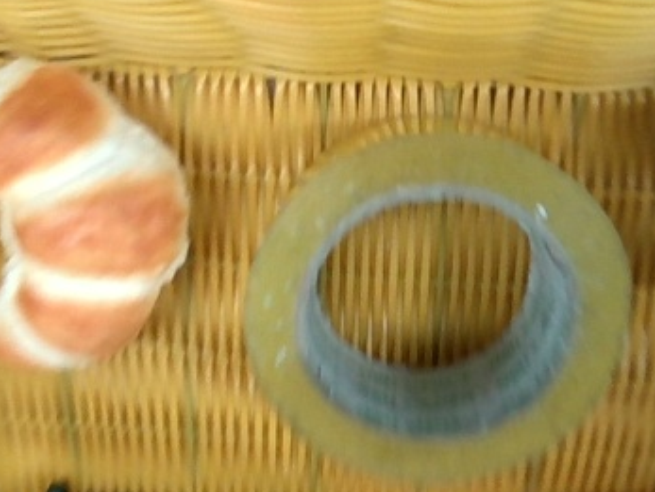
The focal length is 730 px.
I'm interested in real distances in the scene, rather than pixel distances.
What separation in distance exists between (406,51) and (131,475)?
0.192 meters

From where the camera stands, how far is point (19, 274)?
225 mm

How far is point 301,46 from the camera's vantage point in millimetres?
223

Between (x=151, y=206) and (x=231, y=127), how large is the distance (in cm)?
4.8

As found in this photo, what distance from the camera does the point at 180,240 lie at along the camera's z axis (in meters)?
0.229

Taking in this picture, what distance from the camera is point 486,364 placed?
0.257 m

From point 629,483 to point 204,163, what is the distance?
0.201 metres

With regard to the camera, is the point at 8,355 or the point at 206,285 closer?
the point at 8,355

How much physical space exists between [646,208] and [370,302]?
10.0cm

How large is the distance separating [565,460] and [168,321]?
160mm

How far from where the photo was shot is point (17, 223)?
21.4 centimetres

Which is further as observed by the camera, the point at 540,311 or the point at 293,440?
the point at 293,440

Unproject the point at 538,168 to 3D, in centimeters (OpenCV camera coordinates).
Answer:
(5.8, -2.1, 20.1)

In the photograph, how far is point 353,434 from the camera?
22.6 centimetres

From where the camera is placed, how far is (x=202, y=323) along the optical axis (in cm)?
27.0

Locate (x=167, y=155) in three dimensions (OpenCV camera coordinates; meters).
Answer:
(-0.049, -0.028, 0.227)

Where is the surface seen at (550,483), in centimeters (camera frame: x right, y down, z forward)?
(8.7, 9.3, 28.0)

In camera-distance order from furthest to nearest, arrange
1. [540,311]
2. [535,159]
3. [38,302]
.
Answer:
[540,311] → [38,302] → [535,159]

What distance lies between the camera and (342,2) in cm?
19.7

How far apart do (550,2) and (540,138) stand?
65 millimetres

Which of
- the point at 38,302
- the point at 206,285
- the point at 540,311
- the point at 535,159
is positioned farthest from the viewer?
the point at 206,285

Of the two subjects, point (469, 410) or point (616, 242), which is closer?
point (616, 242)

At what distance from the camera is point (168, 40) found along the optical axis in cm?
22.7
